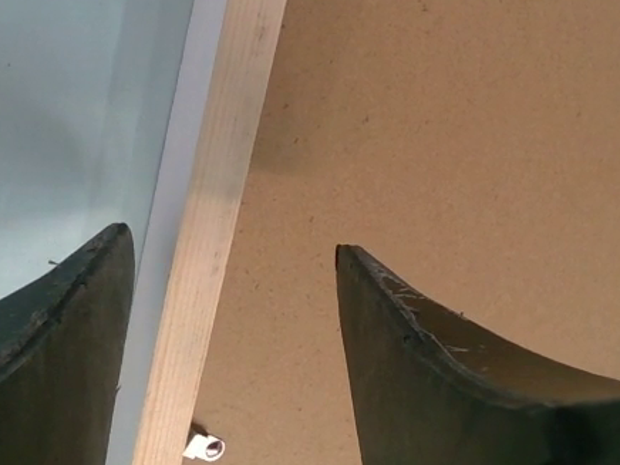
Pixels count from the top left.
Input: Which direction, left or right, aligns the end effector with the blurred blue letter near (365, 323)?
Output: blurred blue letter not visible
Input: Left or right of the gripper: the board near (514, 100)?
Output: right
